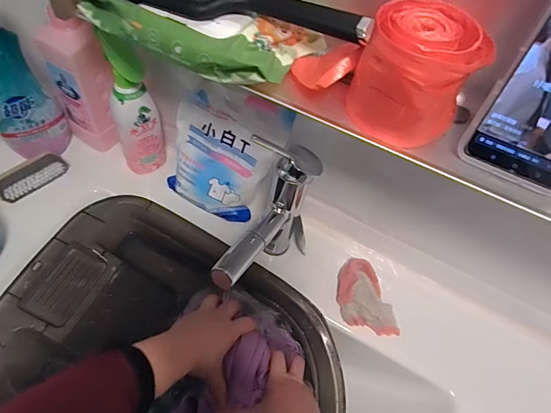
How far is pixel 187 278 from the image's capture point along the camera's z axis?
60.4cm

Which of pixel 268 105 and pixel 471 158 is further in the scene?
pixel 268 105

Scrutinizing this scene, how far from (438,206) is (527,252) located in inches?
5.13

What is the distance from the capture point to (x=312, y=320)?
54.4cm

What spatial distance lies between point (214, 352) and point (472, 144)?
1.183 feet

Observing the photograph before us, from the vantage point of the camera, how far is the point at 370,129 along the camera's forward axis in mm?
312

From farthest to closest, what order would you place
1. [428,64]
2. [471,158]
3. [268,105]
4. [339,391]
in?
[339,391] > [268,105] > [471,158] > [428,64]

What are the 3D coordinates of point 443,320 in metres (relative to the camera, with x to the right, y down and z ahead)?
(0.247, 0.169, 0.595)

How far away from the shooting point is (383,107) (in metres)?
0.298

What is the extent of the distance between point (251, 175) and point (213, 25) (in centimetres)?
25.6

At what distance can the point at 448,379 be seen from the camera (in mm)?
577

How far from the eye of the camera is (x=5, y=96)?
1.703 ft

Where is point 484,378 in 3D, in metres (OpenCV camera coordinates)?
(0.291, 0.241, 0.569)

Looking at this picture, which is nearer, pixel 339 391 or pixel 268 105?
pixel 268 105

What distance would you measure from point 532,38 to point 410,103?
8.6 cm

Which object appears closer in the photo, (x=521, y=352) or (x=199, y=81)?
(x=199, y=81)

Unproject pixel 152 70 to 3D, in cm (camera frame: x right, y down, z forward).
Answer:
(-19.4, -21.3, 56.9)

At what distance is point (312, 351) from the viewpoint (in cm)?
56.4

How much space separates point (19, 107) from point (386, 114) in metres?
0.529

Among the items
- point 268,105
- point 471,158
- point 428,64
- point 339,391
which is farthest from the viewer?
point 339,391

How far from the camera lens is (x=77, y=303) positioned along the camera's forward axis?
512mm

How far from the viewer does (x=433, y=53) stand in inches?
9.87

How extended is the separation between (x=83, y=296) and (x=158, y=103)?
12.59 inches
